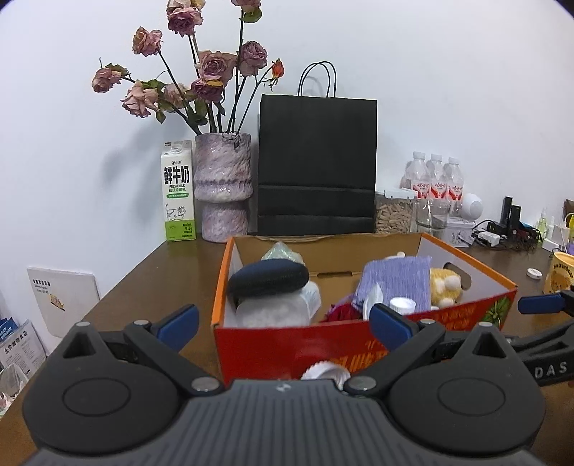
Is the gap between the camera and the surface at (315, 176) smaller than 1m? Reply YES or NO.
YES
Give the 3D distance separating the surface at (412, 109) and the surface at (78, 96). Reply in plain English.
Between the surface at (412, 109) and the surface at (78, 96), the distance is 0.990m.
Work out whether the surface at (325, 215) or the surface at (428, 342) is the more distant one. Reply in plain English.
Between the surface at (325, 215) and the surface at (428, 342), the greater distance from the camera belongs to the surface at (325, 215).
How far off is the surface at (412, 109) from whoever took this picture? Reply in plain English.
From the lens, the surface at (412, 109) is about 0.603m away.
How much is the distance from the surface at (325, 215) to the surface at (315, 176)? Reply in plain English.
The distance of the surface at (325, 215) from the surface at (315, 176) is about 0.086m.
